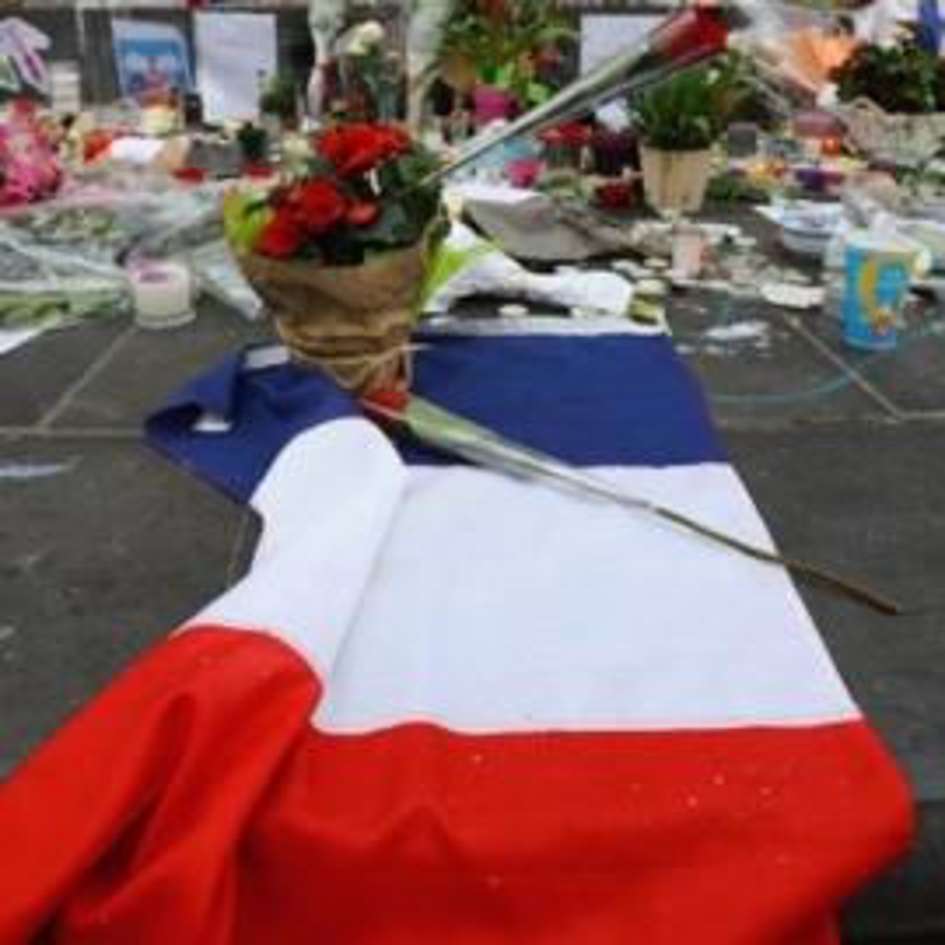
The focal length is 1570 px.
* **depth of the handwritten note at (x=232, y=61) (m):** 4.008
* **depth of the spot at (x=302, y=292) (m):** 1.788
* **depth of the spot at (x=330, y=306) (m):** 1.795
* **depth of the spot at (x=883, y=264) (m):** 2.184
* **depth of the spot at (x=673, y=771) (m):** 1.354
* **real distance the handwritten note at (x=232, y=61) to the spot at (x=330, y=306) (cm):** 244.2
